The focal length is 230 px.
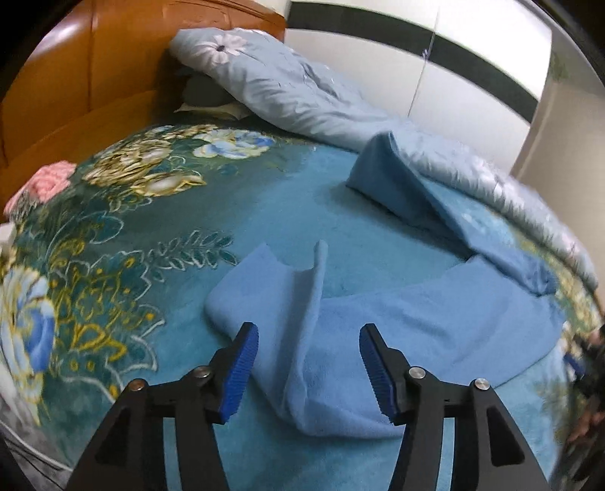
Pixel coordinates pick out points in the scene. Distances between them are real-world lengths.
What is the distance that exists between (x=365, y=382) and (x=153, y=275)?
0.203 m

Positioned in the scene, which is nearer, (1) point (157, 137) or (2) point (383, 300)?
(2) point (383, 300)

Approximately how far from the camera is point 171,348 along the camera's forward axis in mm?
144

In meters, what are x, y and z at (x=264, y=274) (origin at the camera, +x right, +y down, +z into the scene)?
(-0.037, 0.007, 0.203)

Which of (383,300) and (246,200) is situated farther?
(246,200)

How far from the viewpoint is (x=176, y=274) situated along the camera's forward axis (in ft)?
0.625

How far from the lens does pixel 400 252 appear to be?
277 millimetres

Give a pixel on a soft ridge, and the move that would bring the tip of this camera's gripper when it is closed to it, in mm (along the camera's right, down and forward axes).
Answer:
(310,302), offset (4, -6, 51)

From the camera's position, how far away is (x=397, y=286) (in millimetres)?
235

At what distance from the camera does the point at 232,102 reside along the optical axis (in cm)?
51.7

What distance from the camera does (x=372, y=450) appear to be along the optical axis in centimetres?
11.9

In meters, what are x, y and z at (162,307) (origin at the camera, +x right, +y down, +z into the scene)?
(-0.119, 0.034, 0.165)

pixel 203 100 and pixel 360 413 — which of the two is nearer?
pixel 360 413

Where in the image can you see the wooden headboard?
(76, 76)

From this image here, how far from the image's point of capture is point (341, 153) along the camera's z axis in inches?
18.99

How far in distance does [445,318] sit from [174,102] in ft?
2.907

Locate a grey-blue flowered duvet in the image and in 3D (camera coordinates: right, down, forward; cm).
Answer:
(295,98), at (-2.6, -41.9, 47.2)

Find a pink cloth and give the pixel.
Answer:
[49,181]

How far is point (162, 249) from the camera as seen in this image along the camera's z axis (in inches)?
8.19

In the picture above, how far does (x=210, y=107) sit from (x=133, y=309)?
63.6 centimetres

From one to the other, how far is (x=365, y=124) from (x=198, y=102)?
49.4 cm
